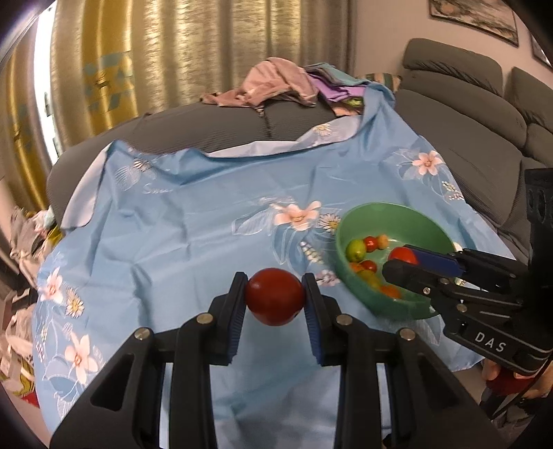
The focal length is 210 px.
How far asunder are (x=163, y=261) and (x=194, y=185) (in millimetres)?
280

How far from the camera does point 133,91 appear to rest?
65.1cm

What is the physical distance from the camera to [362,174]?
59.3 centimetres

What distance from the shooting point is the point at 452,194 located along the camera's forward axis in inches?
18.81

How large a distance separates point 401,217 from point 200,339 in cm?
37.5

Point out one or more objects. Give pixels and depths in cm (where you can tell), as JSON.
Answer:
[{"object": "grey sofa", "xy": [467, 155]}, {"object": "blue floral cloth", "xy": [190, 225], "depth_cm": 39.8}, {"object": "dark red tomato", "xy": [275, 296], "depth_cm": 9.8}, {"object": "green bowl", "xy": [415, 221], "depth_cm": 32.2}]

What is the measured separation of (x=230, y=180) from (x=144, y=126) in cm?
31.6

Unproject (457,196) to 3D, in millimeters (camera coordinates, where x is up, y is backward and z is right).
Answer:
(88, -463, 542)

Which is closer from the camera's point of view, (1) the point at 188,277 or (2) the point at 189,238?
(1) the point at 188,277

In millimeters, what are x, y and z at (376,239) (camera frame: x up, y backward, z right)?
(-25, -348, 176)

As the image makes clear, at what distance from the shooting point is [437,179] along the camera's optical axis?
0.529 meters

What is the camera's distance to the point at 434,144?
0.580 meters

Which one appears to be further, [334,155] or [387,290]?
[334,155]

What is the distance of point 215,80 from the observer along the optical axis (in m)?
0.797

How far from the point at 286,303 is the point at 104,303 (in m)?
0.332

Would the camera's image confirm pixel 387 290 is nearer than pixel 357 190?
Yes

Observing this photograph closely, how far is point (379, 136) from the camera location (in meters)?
0.669

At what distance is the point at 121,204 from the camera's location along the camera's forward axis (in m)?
0.426
